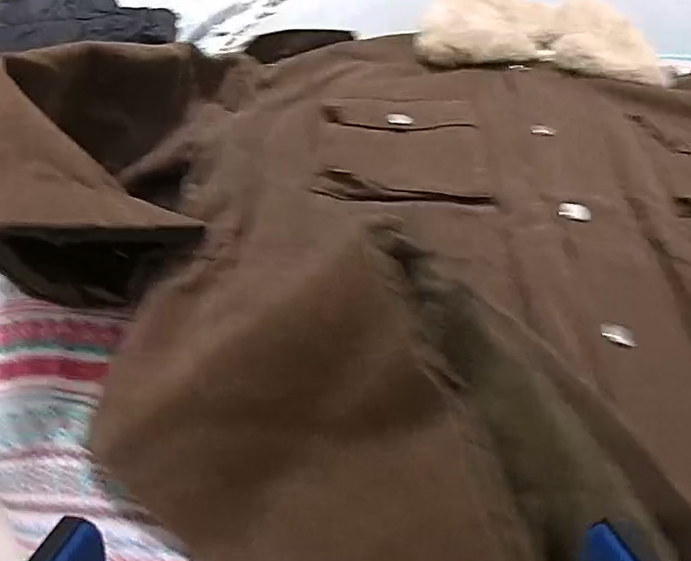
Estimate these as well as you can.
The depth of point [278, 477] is 17.8 cm.
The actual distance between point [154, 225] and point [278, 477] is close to 14.7 cm.
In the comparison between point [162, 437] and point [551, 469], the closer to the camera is point [551, 469].
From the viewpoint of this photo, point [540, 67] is 45.8 cm away.
